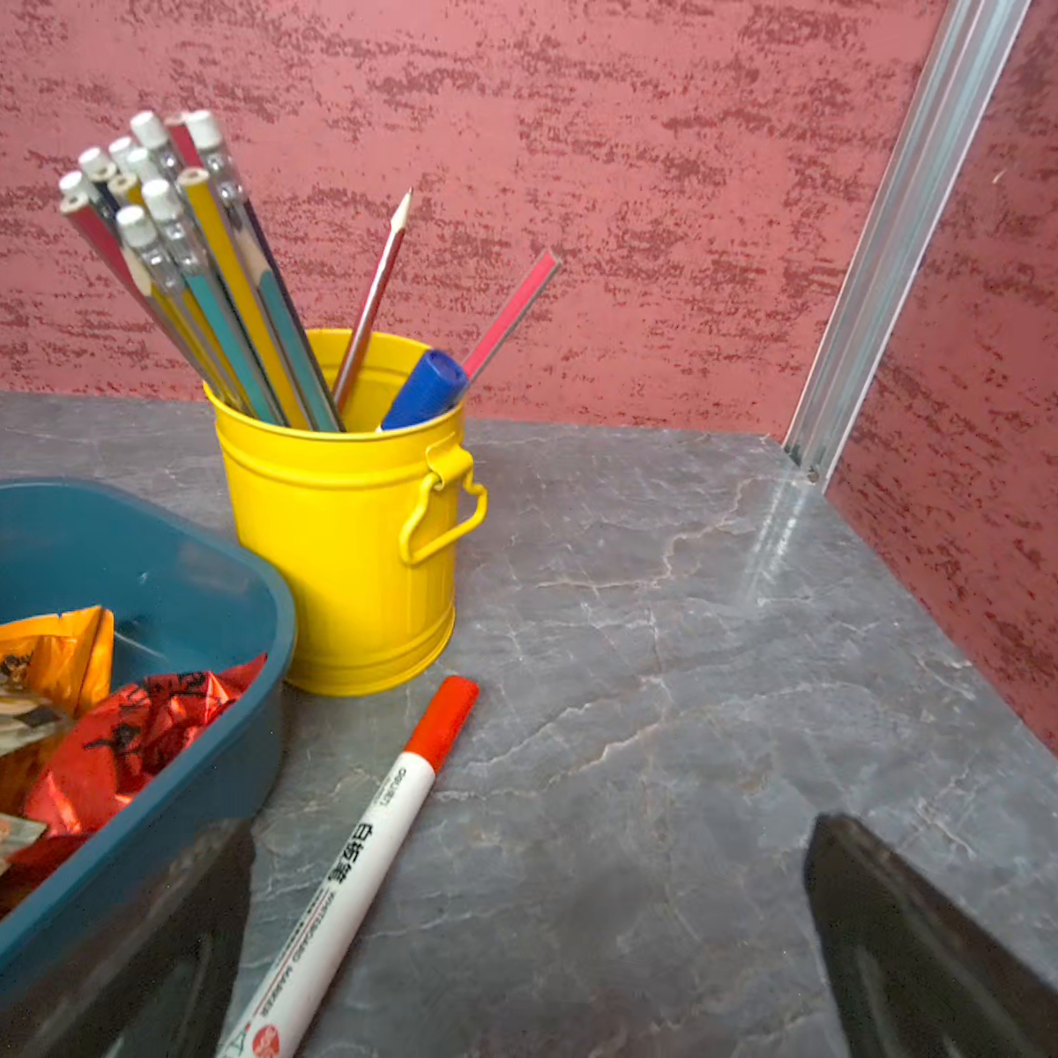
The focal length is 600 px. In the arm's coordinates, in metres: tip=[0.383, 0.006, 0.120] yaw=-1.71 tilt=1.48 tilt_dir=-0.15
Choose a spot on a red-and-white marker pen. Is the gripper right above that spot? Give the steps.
Red-and-white marker pen: pixel (362, 861)
Where the gripper would land: below the picture
Error right in the picture ≈ -0.044 m
Error up in the picture ≈ 0.049 m
Picture right, in the arm's axes = (cos(yaw), sin(yaw)) = (cos(-1.71), sin(-1.71)) = (-0.139, -0.990)
Picture up, in the arm's axes = (-sin(yaw), cos(yaw)) = (0.990, -0.139)
Move = error right × picture right + error up × picture up = -0.044 × (-0.139, -0.990) + 0.049 × (0.990, -0.139) = (0.055, 0.037) m
New position = tip + move = (0.383, 0.006) + (0.055, 0.037) = (0.438, 0.043) m
Length of the move = √(0.055² + 0.037²) = 0.066 m
Lined up (within 0.02 m)? 0.066 ≥ 0.02, so no
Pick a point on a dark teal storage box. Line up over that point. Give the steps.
Dark teal storage box: pixel (5, 548)
Where the gripper would land: below the picture
Error right in the picture ≈ -0.201 m
Error up in the picture ≈ 0.136 m
Picture right, in the arm's axes = (cos(yaw), sin(yaw)) = (cos(-1.71), sin(-1.71)) = (-0.139, -0.990)
Picture up, in the arm's axes = (-sin(yaw), cos(yaw)) = (0.990, -0.139)
Move = error right × picture right + error up × picture up = -0.201 × (-0.139, -0.990) + 0.136 × (0.990, -0.139) = (0.163, 0.180) m
New position = tip + move = (0.383, 0.006) + (0.163, 0.180) = (0.546, 0.186) m
Length of the move = √(0.163² + 0.180²) = 0.243 m
Lined up before moving (within 0.02 m)? 0.243 ≥ 0.02, so no
